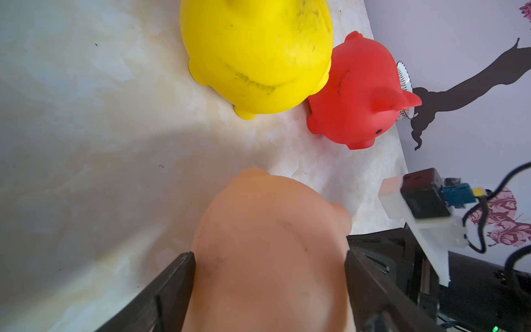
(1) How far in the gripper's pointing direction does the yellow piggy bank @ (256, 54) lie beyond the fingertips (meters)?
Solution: Along the gripper's pointing direction, the yellow piggy bank @ (256, 54) lies ahead of the fingertips by 0.061 meters.
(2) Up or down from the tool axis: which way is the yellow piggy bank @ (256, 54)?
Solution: In the end effector's frame, the vertical direction toward the yellow piggy bank @ (256, 54) is up.
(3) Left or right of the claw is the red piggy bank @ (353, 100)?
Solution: The red piggy bank @ (353, 100) lies to the gripper's right.
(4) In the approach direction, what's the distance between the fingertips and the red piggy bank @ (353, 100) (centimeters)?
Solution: To be level with the red piggy bank @ (353, 100), the gripper must still advance 14.1 centimeters.
